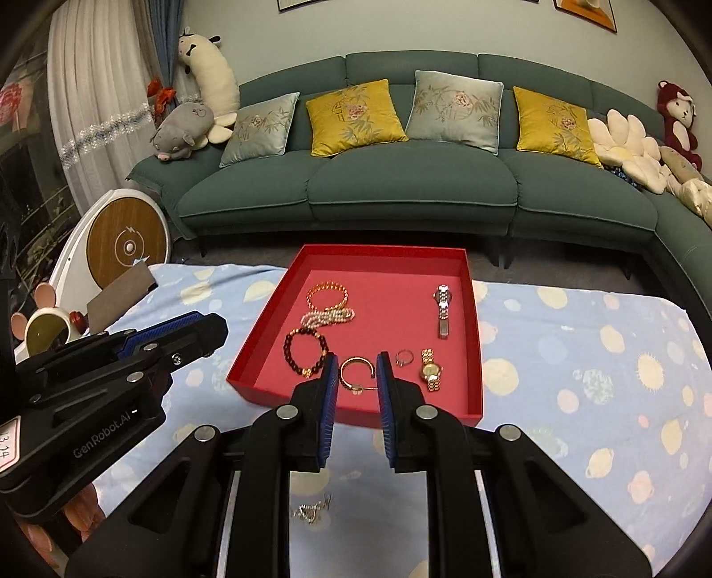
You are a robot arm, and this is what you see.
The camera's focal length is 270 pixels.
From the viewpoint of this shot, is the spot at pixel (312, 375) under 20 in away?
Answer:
yes
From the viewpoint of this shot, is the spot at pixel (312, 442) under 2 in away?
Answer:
no
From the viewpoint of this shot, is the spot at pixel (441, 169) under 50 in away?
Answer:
yes
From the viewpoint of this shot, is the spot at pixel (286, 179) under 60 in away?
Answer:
yes
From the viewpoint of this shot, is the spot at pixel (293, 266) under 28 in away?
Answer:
yes
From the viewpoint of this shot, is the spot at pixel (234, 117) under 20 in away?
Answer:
no
